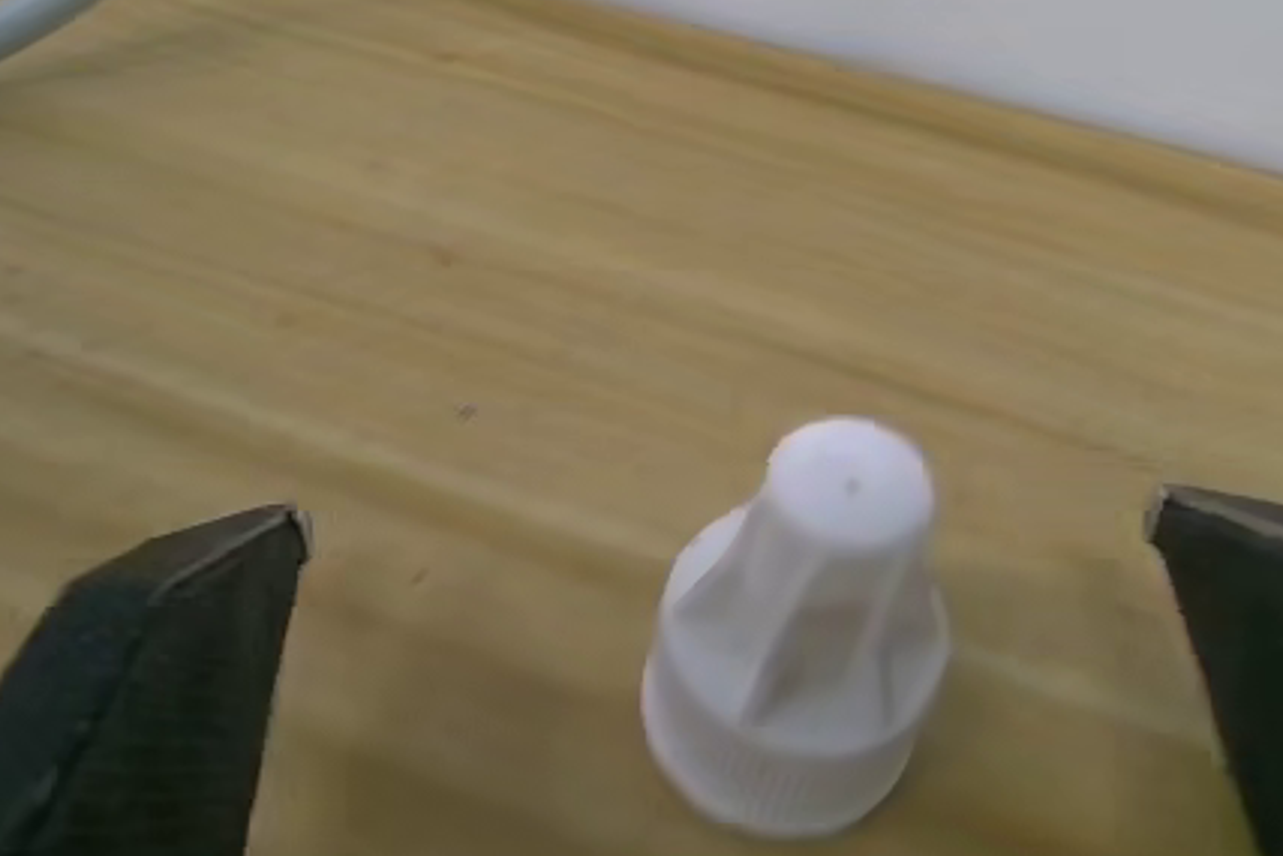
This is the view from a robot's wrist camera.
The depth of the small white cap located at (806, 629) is 8.9 cm.
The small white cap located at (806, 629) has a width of 2.4 cm.
